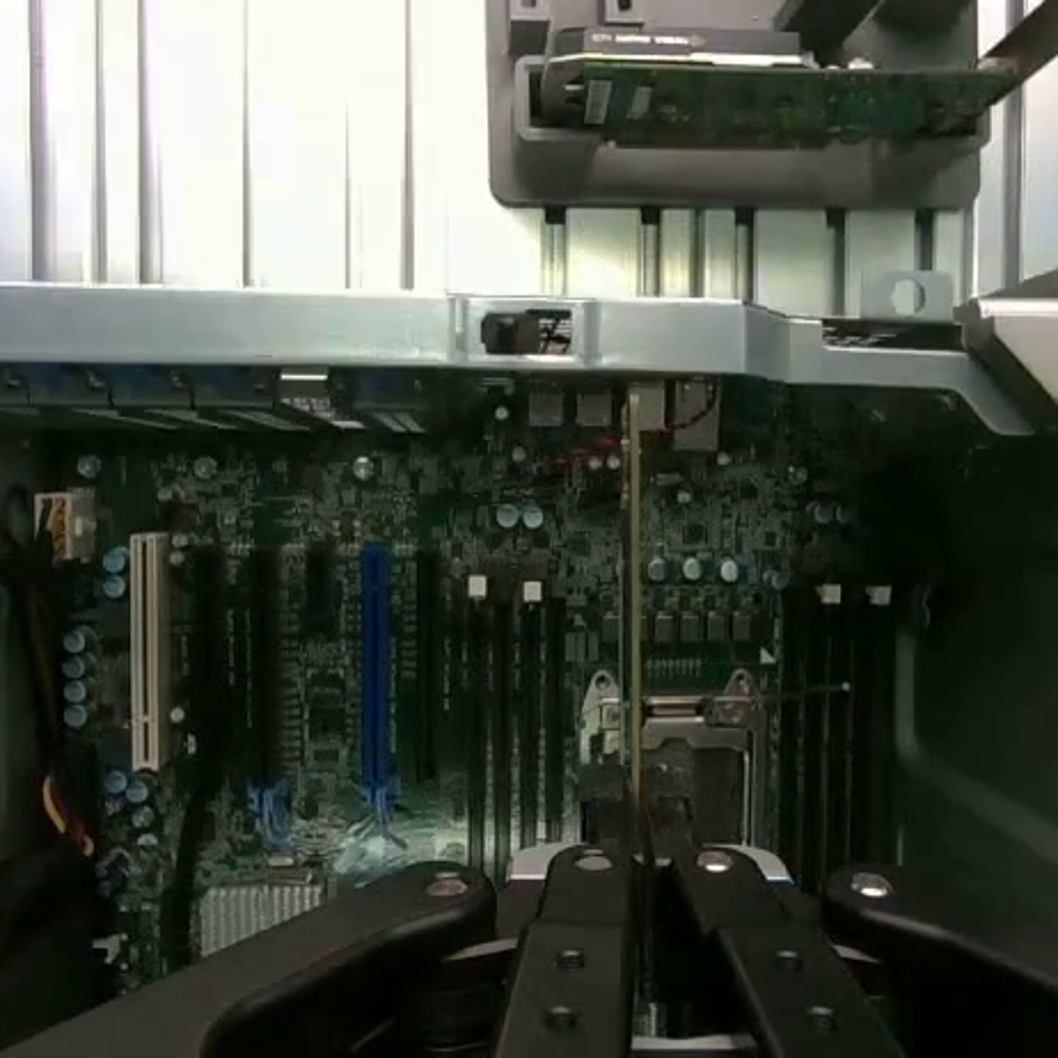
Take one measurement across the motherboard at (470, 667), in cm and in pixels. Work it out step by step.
Actual size ≈ 30.2 cm
Opposite edges: (64, 715), (848, 623)
Size in the image = √((848 − 64)² + (715 − 623)²) = 789 px
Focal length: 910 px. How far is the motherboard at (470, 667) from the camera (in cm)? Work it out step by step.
Distance from the camera = focal length × actual size ÷ size in the image = 910 × 30.2 ÷ 789 = 34.8 cm
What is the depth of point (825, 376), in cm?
22.4
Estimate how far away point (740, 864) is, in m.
0.111
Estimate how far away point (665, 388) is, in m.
0.328
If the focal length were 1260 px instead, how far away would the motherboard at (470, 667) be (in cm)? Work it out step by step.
Distance from the camera = focal length × actual size ÷ size in the image = 1260 × 30.2 ÷ 789 = 48.2 cm
